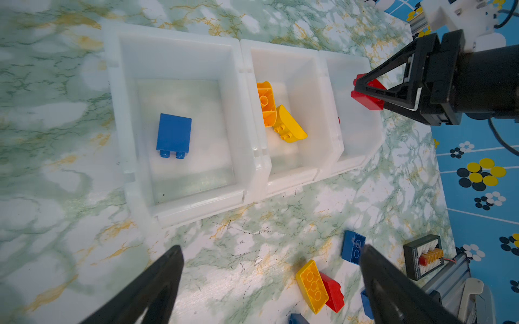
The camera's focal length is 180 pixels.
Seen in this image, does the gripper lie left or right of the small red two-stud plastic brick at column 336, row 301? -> left
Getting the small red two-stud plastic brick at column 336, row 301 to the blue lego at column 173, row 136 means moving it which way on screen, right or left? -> left
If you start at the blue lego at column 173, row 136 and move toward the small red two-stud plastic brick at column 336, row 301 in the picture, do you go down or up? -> down
